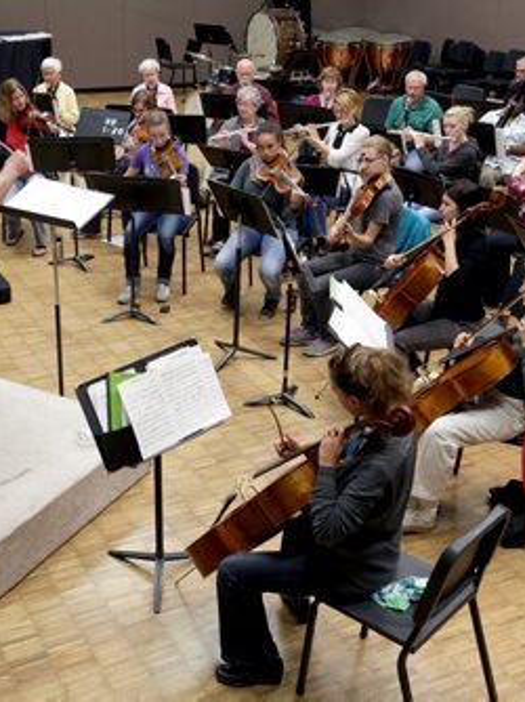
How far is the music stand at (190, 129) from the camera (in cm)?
798.4
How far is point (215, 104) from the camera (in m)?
9.000
